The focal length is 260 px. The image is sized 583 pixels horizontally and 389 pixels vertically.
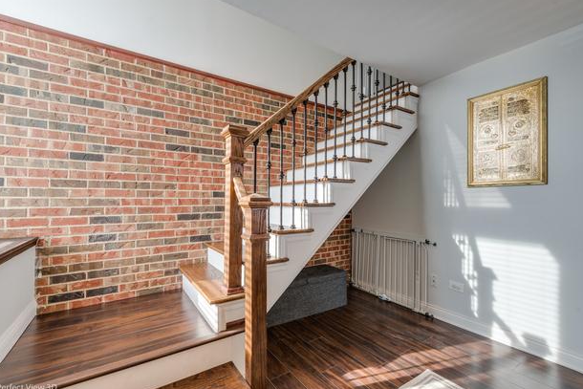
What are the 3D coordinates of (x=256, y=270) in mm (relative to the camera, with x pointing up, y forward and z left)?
(-467, 1570, 215)

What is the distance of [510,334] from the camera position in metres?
2.31

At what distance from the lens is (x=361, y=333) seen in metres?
2.54

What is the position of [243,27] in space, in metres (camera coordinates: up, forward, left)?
(1.85, 2.89, 0.54)

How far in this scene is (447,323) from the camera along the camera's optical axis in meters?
2.72

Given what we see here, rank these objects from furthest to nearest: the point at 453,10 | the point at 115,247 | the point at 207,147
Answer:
the point at 207,147, the point at 115,247, the point at 453,10

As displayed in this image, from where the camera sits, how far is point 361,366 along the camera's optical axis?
2042 millimetres

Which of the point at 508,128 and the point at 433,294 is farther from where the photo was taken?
the point at 433,294

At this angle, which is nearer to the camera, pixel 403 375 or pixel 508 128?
pixel 403 375

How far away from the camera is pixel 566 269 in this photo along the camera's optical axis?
2.05 meters

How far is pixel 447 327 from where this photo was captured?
8.65 feet

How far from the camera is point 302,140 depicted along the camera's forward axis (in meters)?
3.38

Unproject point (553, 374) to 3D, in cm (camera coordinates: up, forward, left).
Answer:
(-134, 193, -195)

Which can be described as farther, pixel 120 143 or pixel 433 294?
pixel 433 294

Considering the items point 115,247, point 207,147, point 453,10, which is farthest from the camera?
point 207,147

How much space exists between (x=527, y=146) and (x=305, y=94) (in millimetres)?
1953

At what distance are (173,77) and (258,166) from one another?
1207 mm

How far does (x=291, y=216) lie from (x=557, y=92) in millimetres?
2357

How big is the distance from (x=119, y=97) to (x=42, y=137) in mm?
630

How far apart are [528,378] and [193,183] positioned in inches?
123

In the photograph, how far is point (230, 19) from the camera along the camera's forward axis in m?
2.80

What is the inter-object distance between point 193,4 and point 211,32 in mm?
274

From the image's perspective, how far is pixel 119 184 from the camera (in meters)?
2.19
